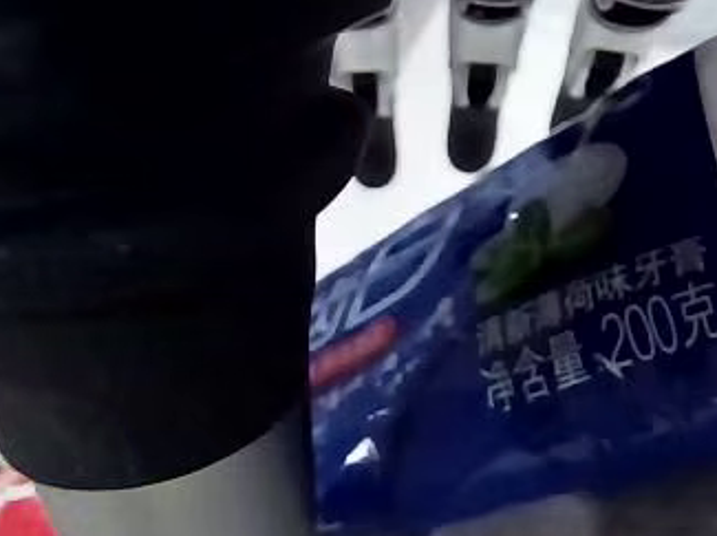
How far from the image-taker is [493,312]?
0.117 m

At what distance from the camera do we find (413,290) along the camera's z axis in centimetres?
13.4

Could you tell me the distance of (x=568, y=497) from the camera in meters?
0.117

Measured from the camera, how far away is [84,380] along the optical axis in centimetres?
6.8

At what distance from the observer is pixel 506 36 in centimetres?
13.5

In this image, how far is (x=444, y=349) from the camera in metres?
0.122

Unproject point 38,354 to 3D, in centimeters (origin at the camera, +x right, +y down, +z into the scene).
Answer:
(-2.9, 0.8, 6.5)

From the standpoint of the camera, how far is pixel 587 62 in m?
0.129

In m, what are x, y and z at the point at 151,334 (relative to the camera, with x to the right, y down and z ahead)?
(-0.019, 0.006, 0.064)

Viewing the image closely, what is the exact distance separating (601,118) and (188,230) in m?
0.078

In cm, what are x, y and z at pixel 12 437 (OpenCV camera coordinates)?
(-3.6, 1.8, 7.5)

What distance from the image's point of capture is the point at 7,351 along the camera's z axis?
2.55 inches

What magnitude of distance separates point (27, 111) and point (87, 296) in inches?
0.64

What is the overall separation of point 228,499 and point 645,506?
71 millimetres

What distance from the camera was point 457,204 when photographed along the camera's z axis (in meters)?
0.138

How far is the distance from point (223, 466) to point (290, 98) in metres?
0.042
